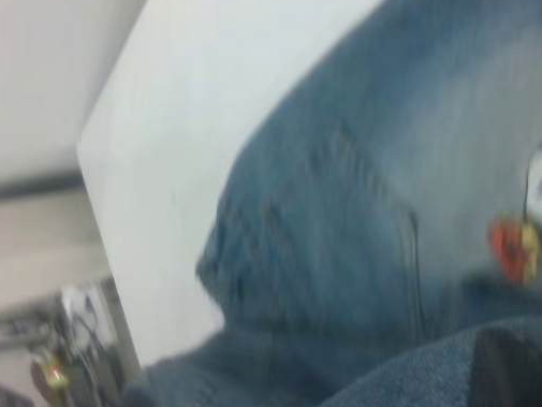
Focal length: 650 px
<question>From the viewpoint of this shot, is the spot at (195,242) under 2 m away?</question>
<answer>yes</answer>
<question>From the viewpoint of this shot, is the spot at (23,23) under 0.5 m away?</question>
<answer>no</answer>
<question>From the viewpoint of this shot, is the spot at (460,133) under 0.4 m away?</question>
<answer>yes</answer>
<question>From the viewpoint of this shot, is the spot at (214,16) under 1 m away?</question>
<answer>yes</answer>
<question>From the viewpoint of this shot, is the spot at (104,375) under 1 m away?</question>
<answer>no</answer>
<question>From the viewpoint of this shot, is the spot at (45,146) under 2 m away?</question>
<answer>yes</answer>
